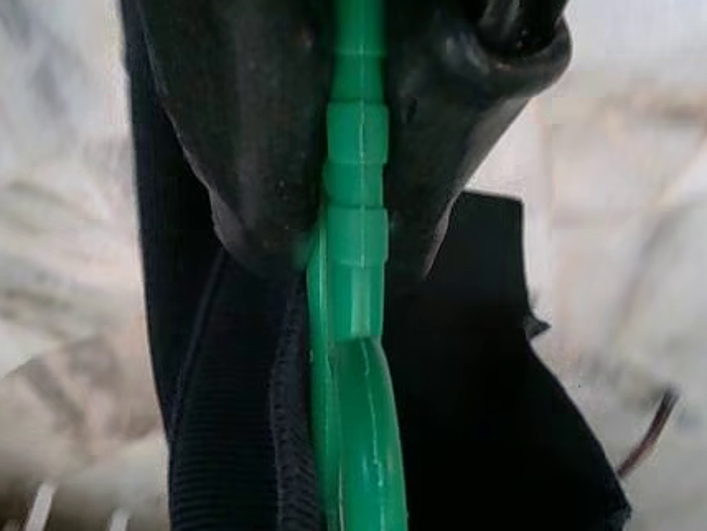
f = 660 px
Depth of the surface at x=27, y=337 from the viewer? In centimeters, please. 110.1
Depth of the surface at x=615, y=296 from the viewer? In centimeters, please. 109.5
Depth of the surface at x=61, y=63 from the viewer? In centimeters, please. 79.9
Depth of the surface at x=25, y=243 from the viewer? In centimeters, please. 96.3
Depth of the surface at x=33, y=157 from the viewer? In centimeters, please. 87.4
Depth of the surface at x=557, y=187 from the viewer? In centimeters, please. 95.6
